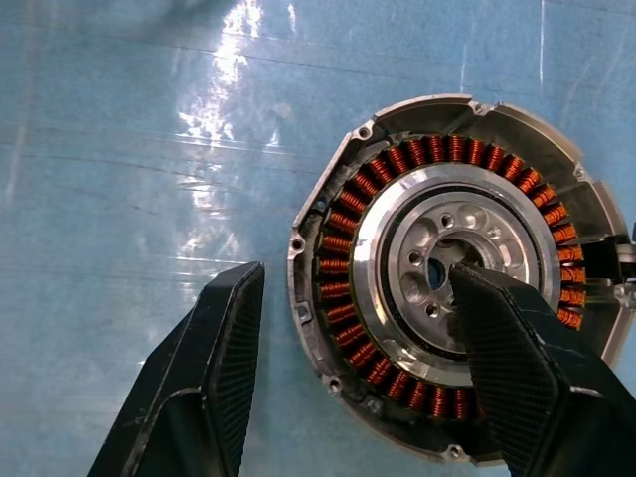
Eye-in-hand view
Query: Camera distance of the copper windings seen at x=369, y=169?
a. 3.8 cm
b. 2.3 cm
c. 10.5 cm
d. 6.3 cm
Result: c
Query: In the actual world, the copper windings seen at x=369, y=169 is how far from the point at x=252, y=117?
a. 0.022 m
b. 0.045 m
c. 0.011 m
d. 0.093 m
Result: b
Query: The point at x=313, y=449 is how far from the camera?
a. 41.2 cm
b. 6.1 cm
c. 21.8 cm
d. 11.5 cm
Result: d
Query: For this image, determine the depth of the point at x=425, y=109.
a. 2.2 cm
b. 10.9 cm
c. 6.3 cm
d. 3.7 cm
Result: b
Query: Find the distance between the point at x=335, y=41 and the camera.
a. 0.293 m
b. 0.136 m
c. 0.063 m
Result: b
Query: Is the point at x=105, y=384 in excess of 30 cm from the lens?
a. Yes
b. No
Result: b
